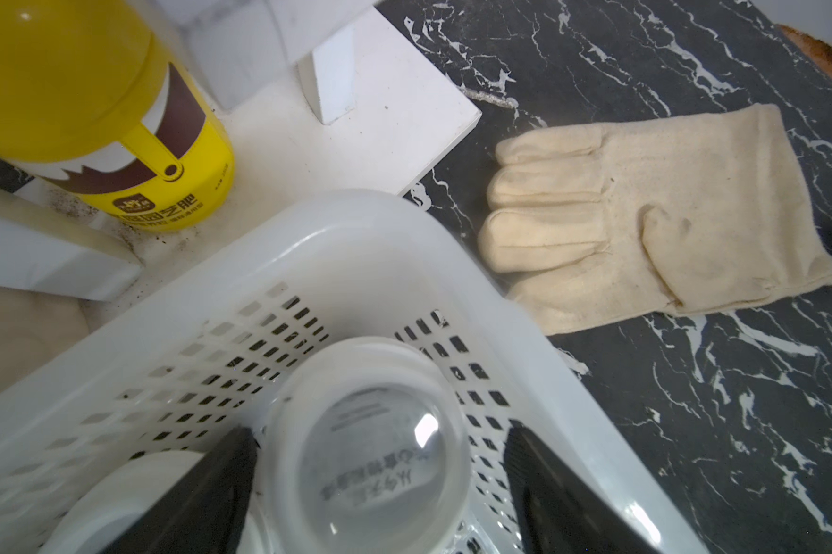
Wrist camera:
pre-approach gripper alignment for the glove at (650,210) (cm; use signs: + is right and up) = 18.2, 2.3
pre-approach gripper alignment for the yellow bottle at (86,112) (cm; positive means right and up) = -9.0, 8.4
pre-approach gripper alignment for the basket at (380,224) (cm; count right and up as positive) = -0.1, 5.5
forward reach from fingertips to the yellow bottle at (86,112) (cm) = 4.3
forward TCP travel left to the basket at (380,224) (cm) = 2.9
